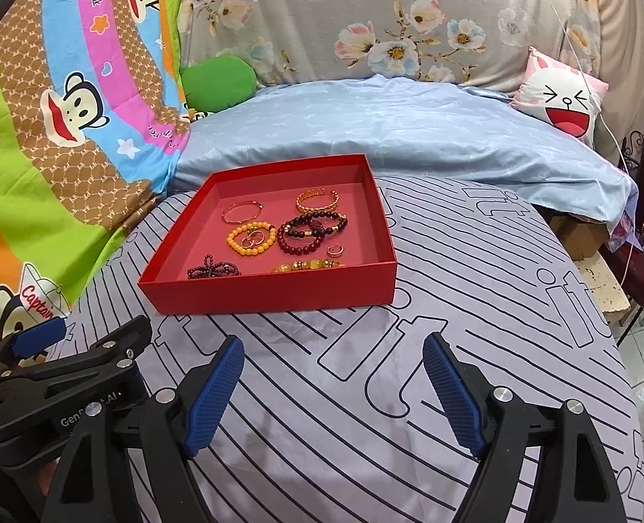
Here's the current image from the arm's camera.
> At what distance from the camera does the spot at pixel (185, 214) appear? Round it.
32cm
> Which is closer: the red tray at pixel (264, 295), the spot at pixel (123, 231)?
the red tray at pixel (264, 295)
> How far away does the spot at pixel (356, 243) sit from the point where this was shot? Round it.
31cm
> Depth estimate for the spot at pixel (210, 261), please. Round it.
29cm
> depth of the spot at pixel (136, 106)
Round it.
54cm
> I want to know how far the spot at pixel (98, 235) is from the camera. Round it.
36cm
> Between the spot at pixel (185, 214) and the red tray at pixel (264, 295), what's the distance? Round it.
18cm
